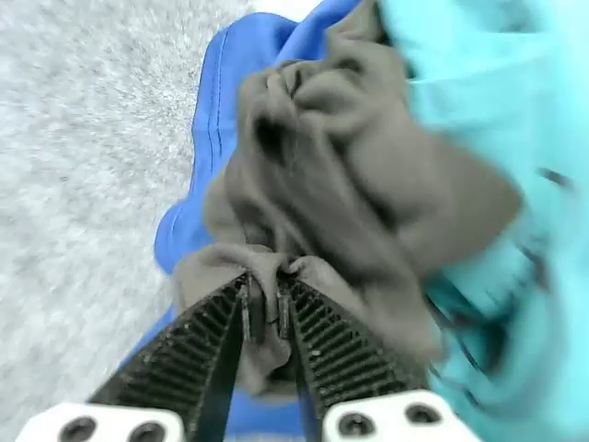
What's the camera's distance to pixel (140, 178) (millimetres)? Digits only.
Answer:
267
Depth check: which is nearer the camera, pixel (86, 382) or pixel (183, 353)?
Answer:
pixel (183, 353)
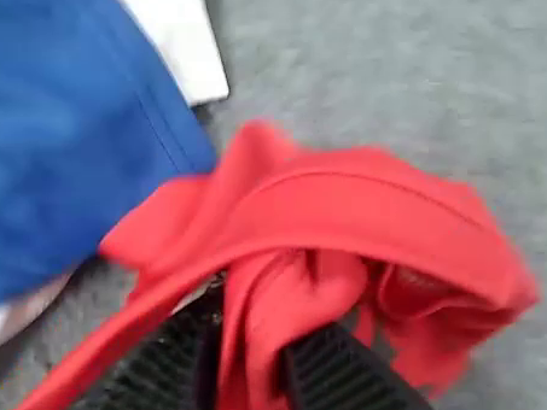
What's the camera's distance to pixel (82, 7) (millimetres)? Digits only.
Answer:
213
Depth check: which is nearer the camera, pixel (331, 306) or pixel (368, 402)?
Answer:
pixel (368, 402)
